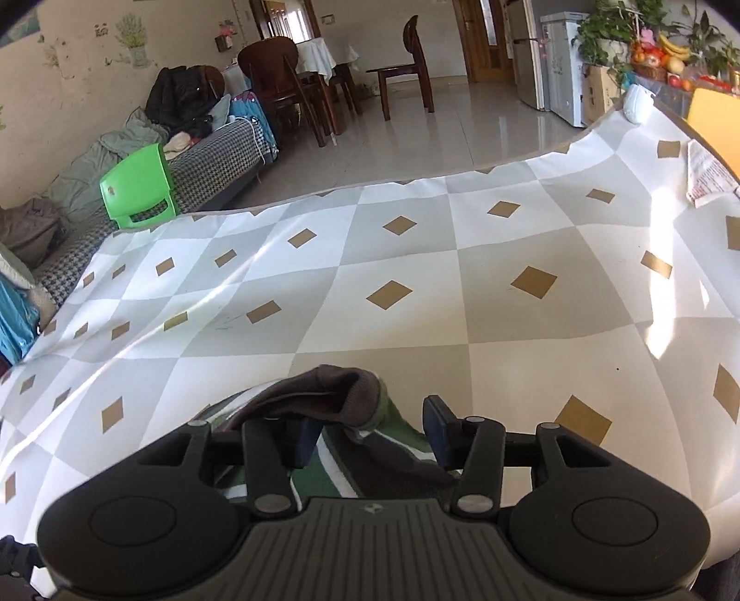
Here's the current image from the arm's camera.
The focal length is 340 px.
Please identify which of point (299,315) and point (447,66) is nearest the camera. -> Going with point (299,315).
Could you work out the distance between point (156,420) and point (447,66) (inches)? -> About 180.2in apart.
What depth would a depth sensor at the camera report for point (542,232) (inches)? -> Looks like 16.0in.
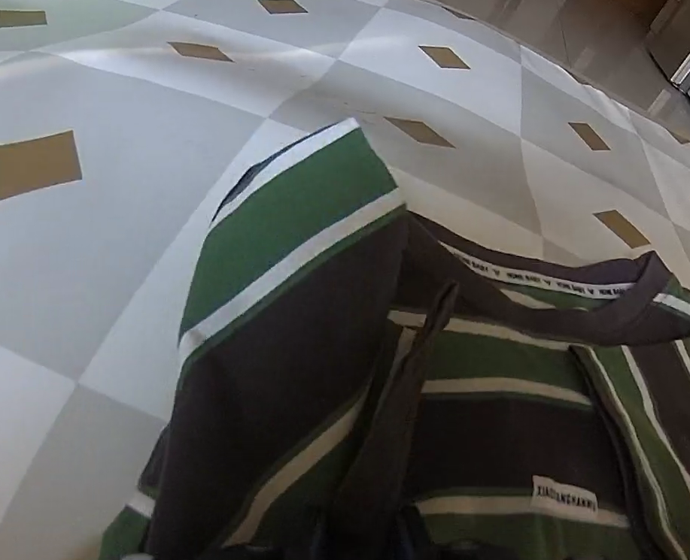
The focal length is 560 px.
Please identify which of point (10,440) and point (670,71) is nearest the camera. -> Going with point (10,440).
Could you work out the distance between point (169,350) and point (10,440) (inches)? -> About 2.6in apart.
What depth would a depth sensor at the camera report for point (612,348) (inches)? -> Looks like 9.8in.
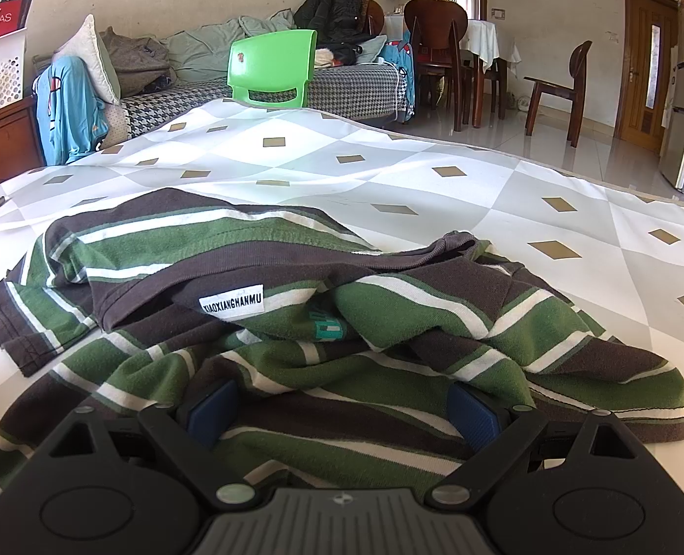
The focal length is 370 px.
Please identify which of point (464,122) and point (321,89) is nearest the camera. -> Going with point (321,89).
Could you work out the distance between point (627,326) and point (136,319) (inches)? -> About 11.5in apart.
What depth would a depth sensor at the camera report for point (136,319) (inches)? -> Looks like 6.0in.
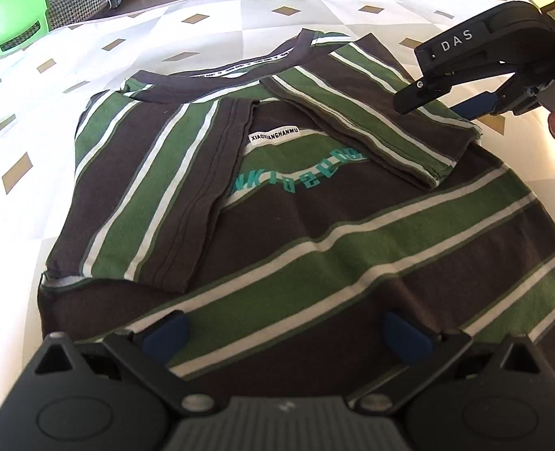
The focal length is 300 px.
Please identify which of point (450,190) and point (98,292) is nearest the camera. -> Going with point (98,292).
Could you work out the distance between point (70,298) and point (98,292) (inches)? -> About 0.9in apart.
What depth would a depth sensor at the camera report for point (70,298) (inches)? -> Looks like 5.8in.
